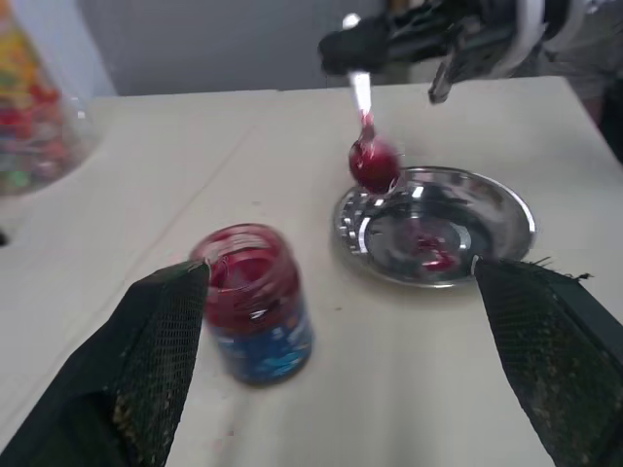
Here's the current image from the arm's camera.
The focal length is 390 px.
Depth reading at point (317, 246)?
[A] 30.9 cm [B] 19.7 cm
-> A
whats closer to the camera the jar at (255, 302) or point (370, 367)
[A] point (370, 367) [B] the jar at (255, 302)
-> B
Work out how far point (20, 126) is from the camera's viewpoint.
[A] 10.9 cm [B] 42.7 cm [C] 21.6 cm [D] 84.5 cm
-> B
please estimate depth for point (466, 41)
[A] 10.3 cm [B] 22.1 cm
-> B
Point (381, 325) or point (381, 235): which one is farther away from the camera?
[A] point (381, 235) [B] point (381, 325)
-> A
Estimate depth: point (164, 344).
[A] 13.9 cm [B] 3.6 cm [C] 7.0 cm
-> C
